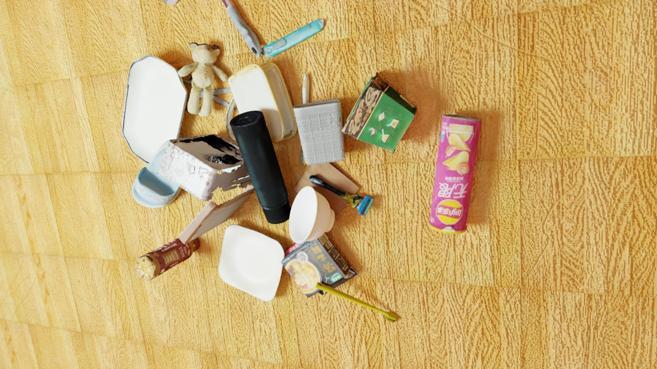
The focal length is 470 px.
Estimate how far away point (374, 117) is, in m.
0.822
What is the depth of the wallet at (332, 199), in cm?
99.8
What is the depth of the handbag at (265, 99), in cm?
100.5
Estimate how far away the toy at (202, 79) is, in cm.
102.3
